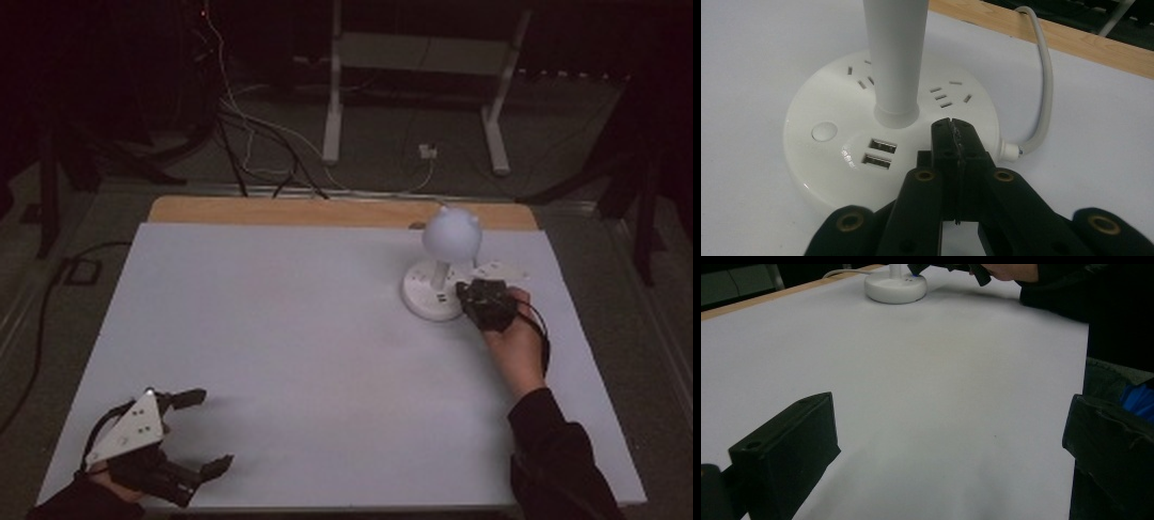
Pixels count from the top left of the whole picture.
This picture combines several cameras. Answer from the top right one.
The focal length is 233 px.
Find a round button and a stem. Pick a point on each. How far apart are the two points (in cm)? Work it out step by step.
Round button: at (824, 130), depth ~ 11.7 cm
Stem: at (895, 59), depth ~ 8.9 cm
Offset across the image ~ 4.9 cm
Depth offset = 11.7 - 8.9 = 2.8 cm
Total distance = sqrt(offset across the image**2 + depth offset**2) = sqrt(4.9**2 + 2.8**2) = 5.6 cm
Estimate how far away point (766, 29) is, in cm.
20.3
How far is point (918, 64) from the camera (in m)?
0.100
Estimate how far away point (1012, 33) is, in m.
0.280
